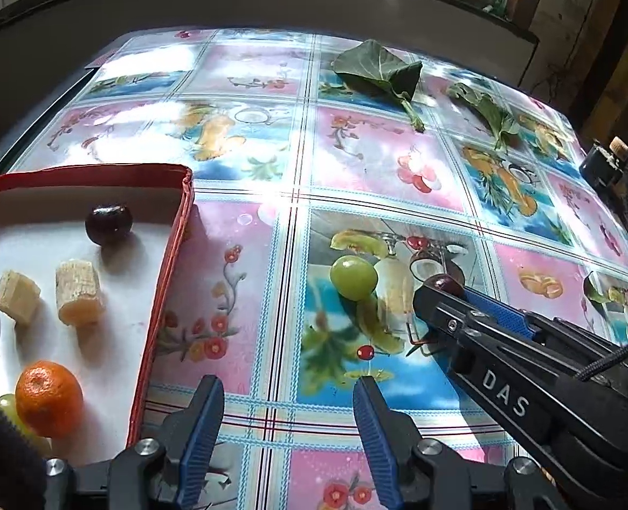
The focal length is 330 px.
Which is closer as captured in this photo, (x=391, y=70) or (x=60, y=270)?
(x=60, y=270)

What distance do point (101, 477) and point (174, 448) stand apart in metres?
0.023

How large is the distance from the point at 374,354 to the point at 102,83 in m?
0.448

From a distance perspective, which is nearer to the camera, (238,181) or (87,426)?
(87,426)

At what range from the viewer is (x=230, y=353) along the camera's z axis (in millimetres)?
159

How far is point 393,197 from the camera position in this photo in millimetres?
243

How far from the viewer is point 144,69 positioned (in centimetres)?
34.8

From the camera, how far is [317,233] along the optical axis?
212mm

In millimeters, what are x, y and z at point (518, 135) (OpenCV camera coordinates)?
(287, -175, 382)

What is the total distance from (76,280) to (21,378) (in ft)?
0.192

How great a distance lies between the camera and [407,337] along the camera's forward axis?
178mm

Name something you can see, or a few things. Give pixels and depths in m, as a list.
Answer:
- red-rimmed white tray (163, 278): 0.144 m

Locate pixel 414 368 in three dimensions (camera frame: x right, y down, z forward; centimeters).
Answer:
(5.6, 6.0, 16.8)

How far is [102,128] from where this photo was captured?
0.873 ft

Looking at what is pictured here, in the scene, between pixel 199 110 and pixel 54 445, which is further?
pixel 199 110

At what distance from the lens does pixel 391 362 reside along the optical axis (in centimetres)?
16.8

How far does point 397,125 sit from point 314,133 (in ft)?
0.308

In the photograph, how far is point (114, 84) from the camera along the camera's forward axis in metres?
0.327
